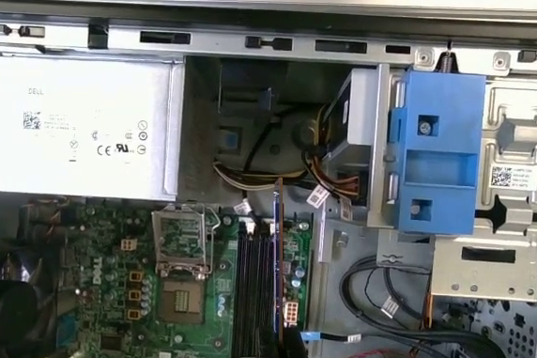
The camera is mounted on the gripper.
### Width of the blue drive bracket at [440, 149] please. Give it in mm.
Side to side, the width of the blue drive bracket at [440, 149] is about 46 mm.

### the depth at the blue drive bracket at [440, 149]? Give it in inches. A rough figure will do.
In this image, the depth of the blue drive bracket at [440, 149] is roughly 7 in.

